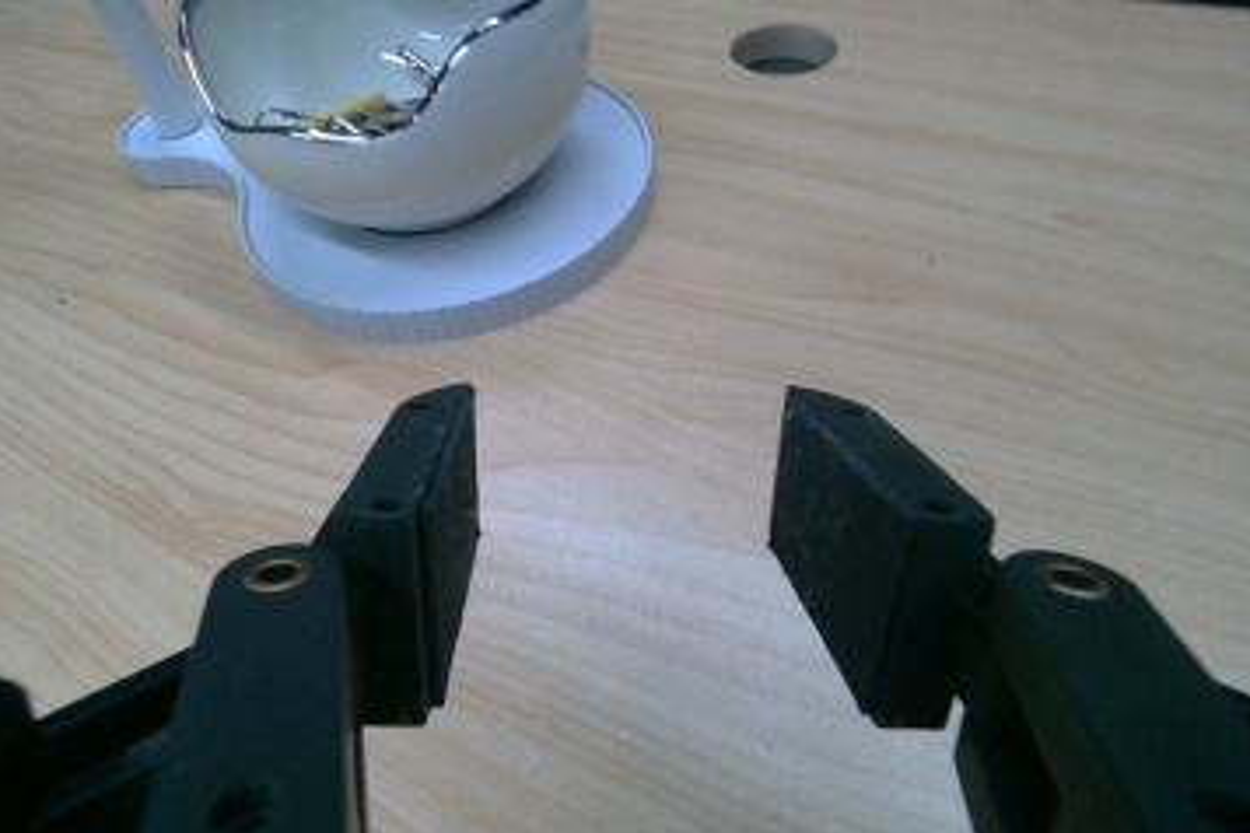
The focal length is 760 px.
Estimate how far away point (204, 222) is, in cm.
33.1
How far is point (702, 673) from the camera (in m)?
0.189
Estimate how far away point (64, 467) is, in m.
0.253
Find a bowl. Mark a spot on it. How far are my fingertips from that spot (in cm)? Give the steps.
Where the fingertips would meet: at (626, 464), depth ≈ 11.2 cm
Bowl: at (446, 134), depth ≈ 22.7 cm
Forward = object depth - fingertip depth = 22.7 - 11.2 = 11.5 cm
Right of the fingertips ≈ -4.4 cm
Down from the fingertips ≈ -9.1 cm
Distance = √(forward² + right² + down²) = √(11.5² + (-4.4)² + (-9.1)²) = 15.3 cm
